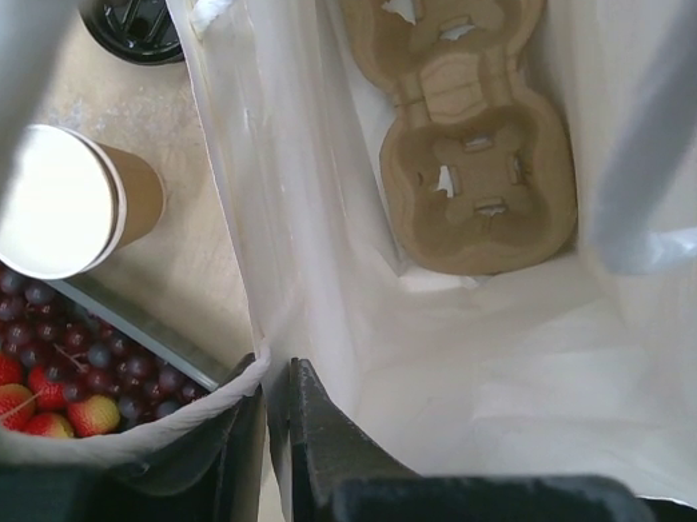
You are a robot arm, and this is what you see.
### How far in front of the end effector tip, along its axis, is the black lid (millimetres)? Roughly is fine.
About 277 mm.

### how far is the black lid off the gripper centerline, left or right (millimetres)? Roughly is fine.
Left by 108 mm.

